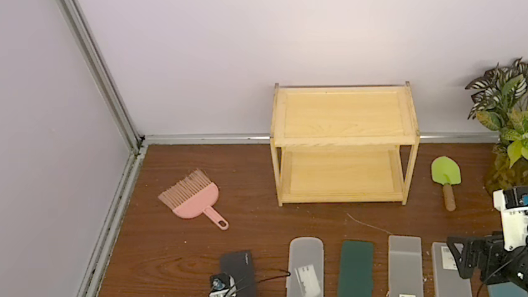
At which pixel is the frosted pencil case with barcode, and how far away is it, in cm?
(405, 253), 98.8 cm
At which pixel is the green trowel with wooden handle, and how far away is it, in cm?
(446, 171), 115.7 cm
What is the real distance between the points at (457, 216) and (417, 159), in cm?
20.0
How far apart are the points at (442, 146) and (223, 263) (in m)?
0.660
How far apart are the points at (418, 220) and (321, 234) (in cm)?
23.5
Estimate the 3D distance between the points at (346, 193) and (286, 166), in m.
0.177
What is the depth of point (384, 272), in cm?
96.4
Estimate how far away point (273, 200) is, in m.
1.080
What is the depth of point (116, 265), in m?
1.008
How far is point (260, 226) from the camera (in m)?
1.059
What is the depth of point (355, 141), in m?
0.941
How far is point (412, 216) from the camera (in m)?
1.075
